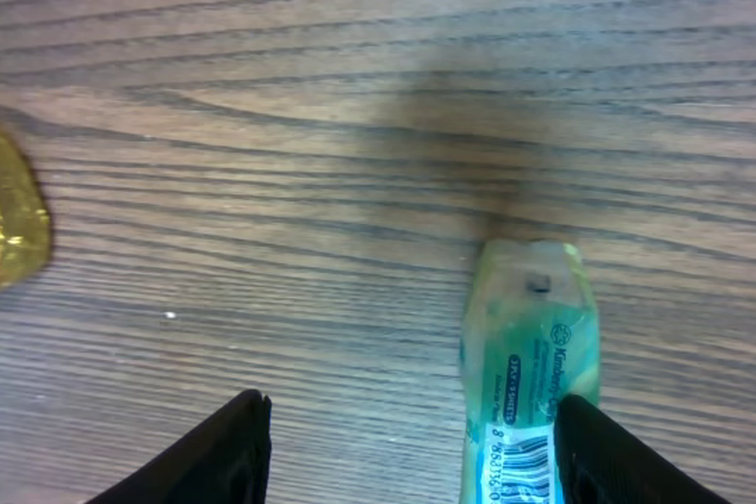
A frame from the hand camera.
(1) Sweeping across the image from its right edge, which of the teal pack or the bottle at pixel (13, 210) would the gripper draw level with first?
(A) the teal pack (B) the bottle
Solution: A
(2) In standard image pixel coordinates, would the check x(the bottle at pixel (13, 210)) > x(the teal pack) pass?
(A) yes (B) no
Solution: B
